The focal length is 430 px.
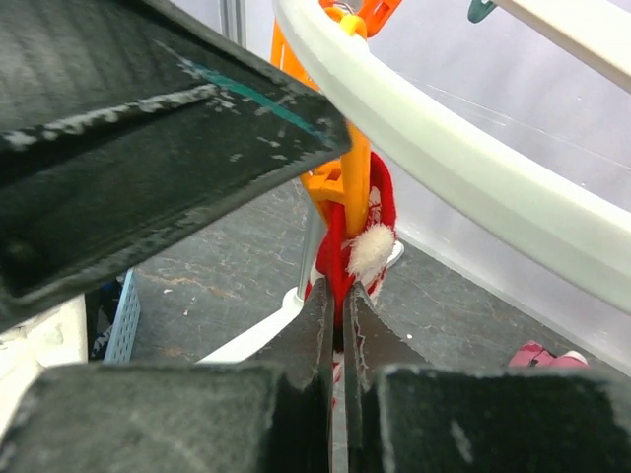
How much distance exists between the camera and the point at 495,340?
54.7cm

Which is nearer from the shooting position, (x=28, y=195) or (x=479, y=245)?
(x=28, y=195)

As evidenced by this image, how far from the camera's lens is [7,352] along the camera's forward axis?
0.382 m

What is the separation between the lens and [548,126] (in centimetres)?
48.3

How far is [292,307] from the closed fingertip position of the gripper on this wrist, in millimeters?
393

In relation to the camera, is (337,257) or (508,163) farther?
(337,257)

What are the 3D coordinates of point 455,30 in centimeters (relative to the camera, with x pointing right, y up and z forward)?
(17.2, 25.2, 50.7)

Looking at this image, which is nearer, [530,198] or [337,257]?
[530,198]

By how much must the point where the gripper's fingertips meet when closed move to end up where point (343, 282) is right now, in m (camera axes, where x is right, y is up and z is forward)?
(0.000, 0.003, -0.021)

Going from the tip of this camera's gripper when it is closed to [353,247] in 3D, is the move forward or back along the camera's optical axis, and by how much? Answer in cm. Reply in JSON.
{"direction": "back", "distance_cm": 1.9}

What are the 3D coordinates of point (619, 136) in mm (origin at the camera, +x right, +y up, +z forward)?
(331, 109, 437)

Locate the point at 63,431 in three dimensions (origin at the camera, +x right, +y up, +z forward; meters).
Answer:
(-0.018, -0.014, 0.032)

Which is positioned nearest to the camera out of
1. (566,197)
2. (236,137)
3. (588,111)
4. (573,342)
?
(566,197)

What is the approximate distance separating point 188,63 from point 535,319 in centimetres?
61.5

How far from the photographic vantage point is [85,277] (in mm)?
69

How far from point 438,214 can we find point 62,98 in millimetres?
624

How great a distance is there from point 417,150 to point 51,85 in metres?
0.063

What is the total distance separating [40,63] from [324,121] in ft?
0.181

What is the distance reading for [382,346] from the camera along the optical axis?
0.085m

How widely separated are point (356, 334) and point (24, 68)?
0.077 m

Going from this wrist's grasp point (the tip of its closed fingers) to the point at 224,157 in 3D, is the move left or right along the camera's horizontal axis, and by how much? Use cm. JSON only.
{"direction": "left", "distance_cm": 2.7}

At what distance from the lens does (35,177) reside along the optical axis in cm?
7.0

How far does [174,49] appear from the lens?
84 millimetres

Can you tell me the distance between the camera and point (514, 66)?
18.89 inches

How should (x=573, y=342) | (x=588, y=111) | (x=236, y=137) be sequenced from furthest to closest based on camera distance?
1. (x=573, y=342)
2. (x=588, y=111)
3. (x=236, y=137)

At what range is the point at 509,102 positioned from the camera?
1.649 ft

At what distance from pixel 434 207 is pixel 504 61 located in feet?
0.765
